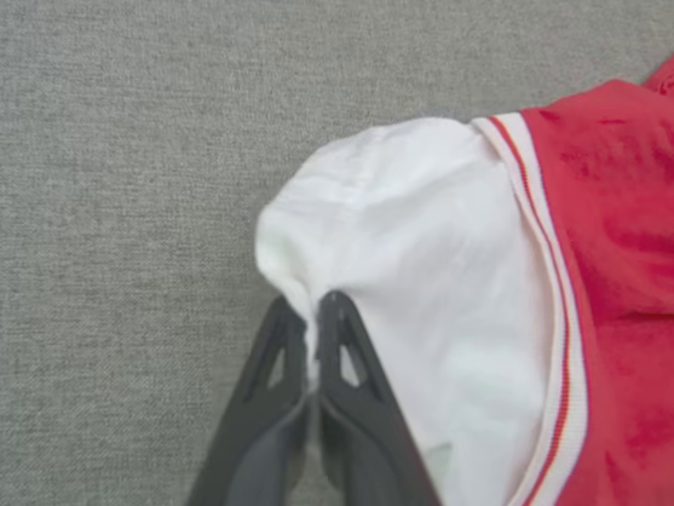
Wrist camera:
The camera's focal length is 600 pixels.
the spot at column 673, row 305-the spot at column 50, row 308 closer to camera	the spot at column 50, row 308
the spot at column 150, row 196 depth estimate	0.175 m
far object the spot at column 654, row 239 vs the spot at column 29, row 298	the spot at column 654, row 239
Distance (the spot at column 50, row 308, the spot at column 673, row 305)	0.201 m
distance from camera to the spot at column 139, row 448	0.153 m
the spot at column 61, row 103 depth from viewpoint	0.176 m
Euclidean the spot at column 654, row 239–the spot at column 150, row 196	0.171 m
